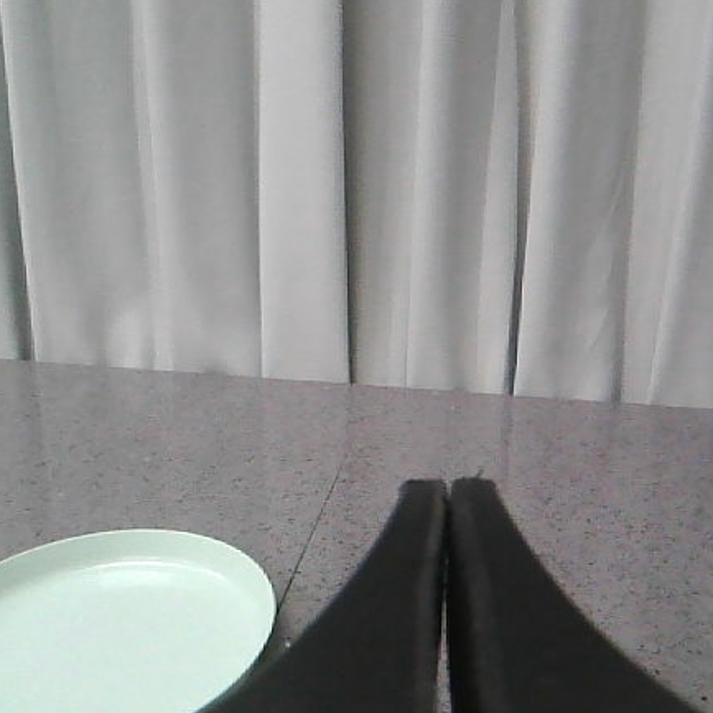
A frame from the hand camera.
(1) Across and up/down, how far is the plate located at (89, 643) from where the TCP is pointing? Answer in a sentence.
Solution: For a straight-on approach to the plate located at (89, 643), shift the end effector 18.6 cm to the left and 23.5 cm down.
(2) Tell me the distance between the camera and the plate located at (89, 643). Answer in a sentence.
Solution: Looking through the camera, the plate located at (89, 643) is about 43.0 cm away.
